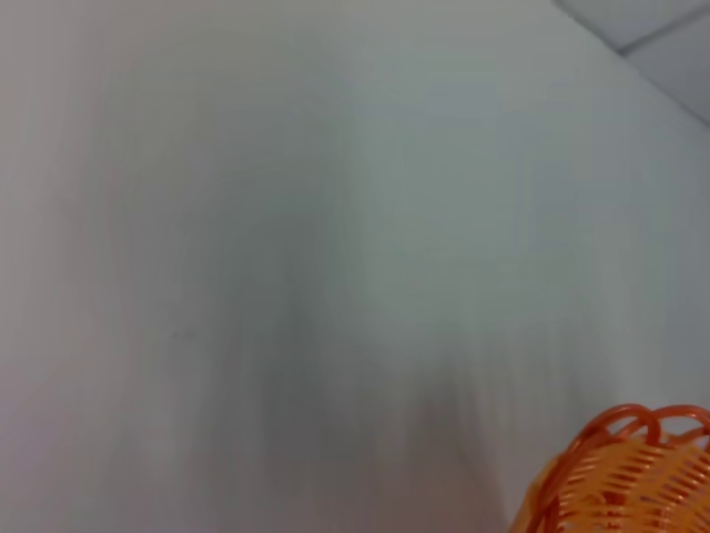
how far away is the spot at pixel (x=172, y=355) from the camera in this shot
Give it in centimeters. The camera is 20 cm from the spot at pixel (x=172, y=355).
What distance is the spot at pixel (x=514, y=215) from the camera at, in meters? Its depth is about 0.35 m.
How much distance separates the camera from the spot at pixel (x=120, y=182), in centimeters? Somewhere near 20 cm.
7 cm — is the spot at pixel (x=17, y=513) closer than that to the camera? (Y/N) N
